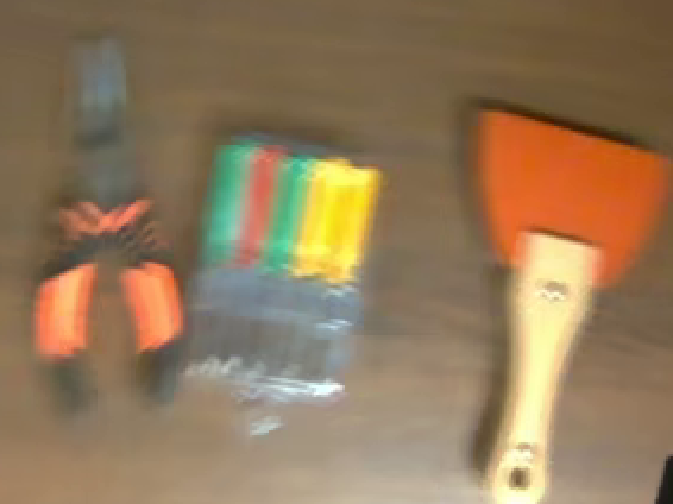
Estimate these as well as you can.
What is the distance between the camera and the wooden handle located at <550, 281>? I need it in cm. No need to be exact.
37 centimeters.
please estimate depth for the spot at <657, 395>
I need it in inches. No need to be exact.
16 inches.
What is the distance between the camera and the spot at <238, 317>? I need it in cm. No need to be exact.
36 centimeters.
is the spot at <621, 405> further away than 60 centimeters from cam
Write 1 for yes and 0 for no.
0
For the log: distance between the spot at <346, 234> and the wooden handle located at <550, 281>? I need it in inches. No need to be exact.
4 inches.
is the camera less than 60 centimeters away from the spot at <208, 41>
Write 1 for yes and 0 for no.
1
